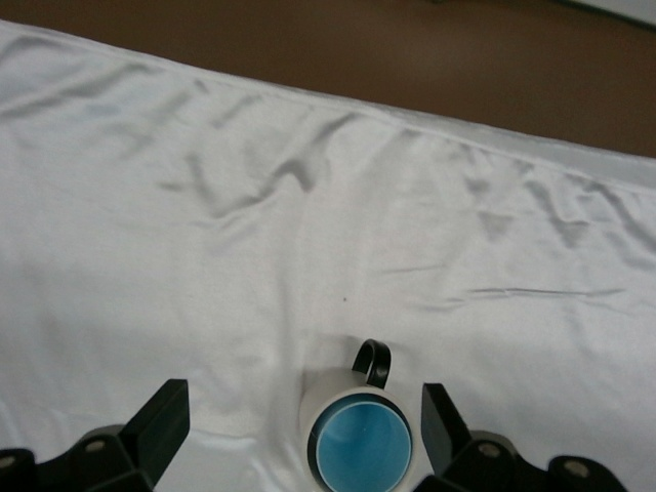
Question: Please state the horizontal and vertical adjustment that aligns the gripper's axis with the cloth seen at (212, 230).
Answer: 4.1 inches left, then 2.4 inches up.

Question: Can you tell me how I should move the hand, sideways, vertically and forward or back, to get to the mug seen at (376, 453)?
Answer: 1.9 inches right, then 4.9 inches down, then 6.2 inches forward.

Question: What's the distance from my viewpoint to the black handle seen at (374, 356)?
Answer: 13.2 inches.

Question: Does the black handle seen at (374, 356) appear on the left or right relative to the tool tip?
Answer: Right.

Question: how far till the fingertips are even with the cloth seen at (212, 230)
Answer: 9.0 inches.

